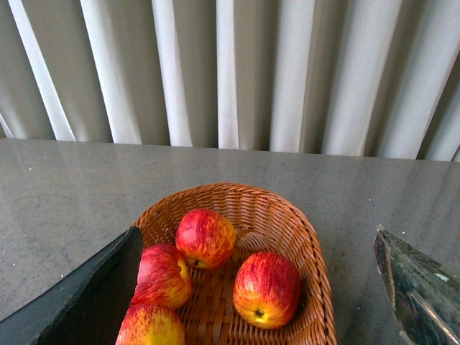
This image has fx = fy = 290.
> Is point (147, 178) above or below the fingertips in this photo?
above
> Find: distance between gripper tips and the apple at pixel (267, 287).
19.2 cm
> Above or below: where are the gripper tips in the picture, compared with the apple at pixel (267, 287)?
above
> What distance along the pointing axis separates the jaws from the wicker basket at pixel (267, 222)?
25.2 cm
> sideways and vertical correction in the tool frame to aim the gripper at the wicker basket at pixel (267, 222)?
4.7 cm right; 19.8 cm down
